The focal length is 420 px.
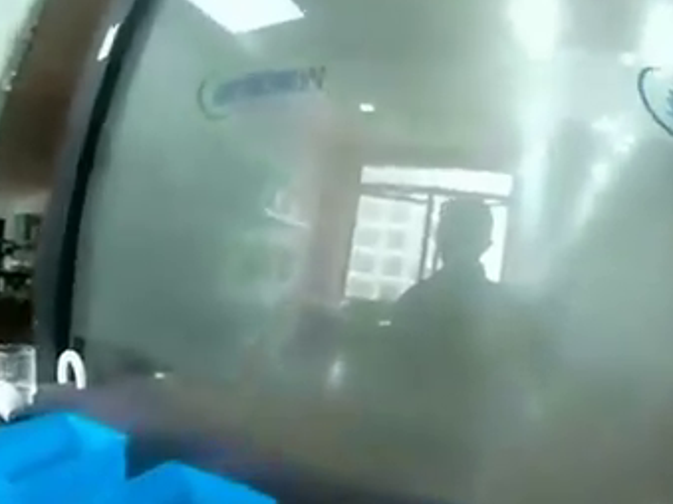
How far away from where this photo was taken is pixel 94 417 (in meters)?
0.513

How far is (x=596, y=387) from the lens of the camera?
0.376 meters

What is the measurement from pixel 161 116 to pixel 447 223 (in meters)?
0.547

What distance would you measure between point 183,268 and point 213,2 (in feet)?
1.719

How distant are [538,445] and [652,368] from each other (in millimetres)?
159

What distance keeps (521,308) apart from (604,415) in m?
0.156

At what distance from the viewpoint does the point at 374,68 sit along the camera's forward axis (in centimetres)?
53.2

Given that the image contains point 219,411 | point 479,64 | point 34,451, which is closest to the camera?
point 34,451

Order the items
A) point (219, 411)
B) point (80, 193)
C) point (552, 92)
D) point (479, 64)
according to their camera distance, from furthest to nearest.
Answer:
point (80, 193)
point (219, 411)
point (479, 64)
point (552, 92)

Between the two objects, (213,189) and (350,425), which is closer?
(350,425)

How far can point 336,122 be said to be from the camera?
54.4cm

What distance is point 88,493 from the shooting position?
302mm

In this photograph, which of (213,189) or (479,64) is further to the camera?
(213,189)

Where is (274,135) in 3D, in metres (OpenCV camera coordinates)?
(-0.087, -0.168, 0.582)

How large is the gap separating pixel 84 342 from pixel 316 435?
0.548 m

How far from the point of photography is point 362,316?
497 millimetres

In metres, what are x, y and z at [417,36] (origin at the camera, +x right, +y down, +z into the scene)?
(0.103, -0.299, 0.514)

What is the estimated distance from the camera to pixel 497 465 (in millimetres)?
408

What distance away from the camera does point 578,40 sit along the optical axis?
0.427 meters

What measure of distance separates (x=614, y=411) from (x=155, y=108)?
2.803ft

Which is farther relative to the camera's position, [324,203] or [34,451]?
[324,203]

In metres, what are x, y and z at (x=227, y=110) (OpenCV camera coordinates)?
(-0.171, -0.231, 0.629)

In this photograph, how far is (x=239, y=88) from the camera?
24.65 inches
